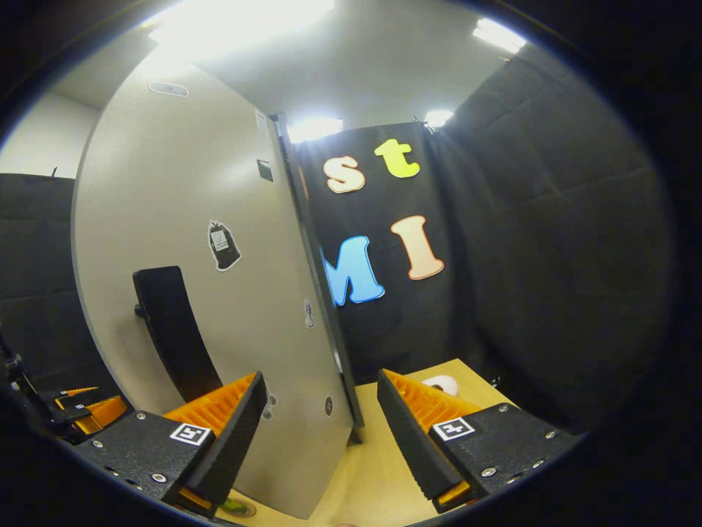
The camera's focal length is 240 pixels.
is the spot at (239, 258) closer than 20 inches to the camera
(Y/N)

Y

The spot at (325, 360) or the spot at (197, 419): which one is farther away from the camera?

the spot at (325, 360)

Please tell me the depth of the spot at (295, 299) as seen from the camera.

12.5 inches

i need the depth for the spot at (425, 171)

43.4 inches

